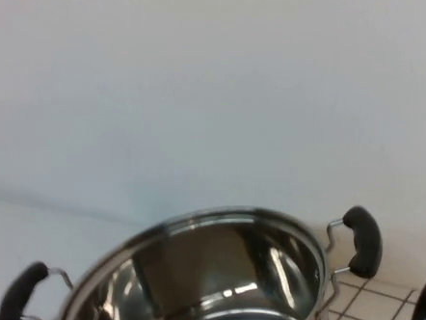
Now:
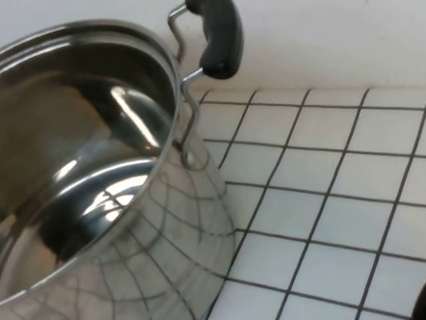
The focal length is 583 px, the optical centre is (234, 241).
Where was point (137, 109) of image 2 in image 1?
[285, 275]
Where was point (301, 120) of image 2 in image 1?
[402, 312]
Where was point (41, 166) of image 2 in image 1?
[199, 291]
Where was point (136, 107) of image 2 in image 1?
[285, 274]
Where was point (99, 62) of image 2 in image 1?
[267, 235]
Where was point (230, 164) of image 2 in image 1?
out of view
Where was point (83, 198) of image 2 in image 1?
out of view
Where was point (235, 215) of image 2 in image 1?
out of view
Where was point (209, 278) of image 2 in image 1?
out of view
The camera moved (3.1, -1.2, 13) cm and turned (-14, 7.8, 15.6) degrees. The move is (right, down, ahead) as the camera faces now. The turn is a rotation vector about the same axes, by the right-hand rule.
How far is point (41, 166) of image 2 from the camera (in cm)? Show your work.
Same point in image 1: (199, 291)
Lens distortion: small
Corrected for the turn = (199, 291) rotated by (14, -7.8, -15.6) degrees = (114, 168)
Parallax in x = 114 - 41 = 73 px
Pixels from centre = 114 - 234 = -120 px
Depth = (focal length * move right - pixels from centre * move ahead) / parallax = (583 * 3.1 - (-120) * 13) / 73 = (1807.3 - (-1560)) / 73 = 3367.3 / 73 = 46.1 cm
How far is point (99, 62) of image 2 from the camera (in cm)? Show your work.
Same point in image 1: (267, 235)
Lens distortion: small
Corrected for the turn = (267, 235) rotated by (14, -7.8, -15.6) degrees = (165, 93)
Parallax in x = 165 - 99 = 66 px
Pixels from centre = 165 - 234 = -69 px
Depth = (focal length * move right - pixels from centre * move ahead) / parallax = (583 * 3.1 - (-69) * 13) / 66 = (1807.3 - (-897)) / 66 = 2704.3 / 66 = 41.0 cm
